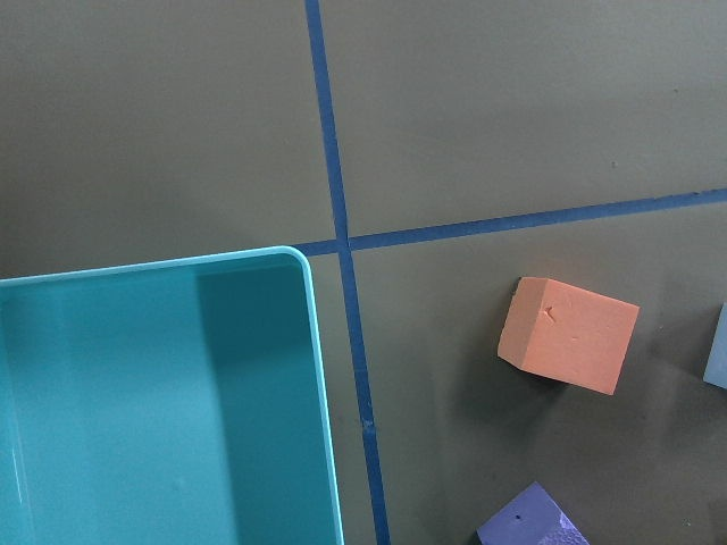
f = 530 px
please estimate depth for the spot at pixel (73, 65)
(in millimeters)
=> Around 373 millimeters
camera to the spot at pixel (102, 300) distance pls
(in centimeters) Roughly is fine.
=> Around 38 centimeters
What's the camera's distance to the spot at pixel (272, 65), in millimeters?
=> Around 379 millimeters
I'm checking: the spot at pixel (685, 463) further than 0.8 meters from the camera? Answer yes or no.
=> No
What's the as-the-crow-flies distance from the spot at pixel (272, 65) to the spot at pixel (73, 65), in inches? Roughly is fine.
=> Around 6 inches
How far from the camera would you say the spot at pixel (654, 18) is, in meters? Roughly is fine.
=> Around 0.39 meters
